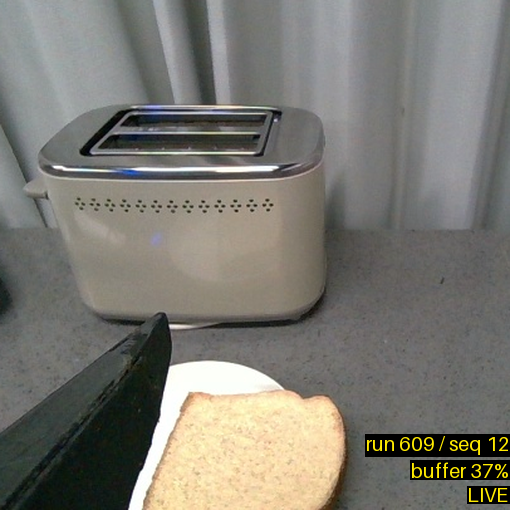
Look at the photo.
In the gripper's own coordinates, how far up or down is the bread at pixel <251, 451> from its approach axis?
down 26 centimeters
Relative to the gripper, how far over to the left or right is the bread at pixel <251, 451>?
left 6 centimeters
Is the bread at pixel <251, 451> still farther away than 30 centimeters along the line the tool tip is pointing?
nope
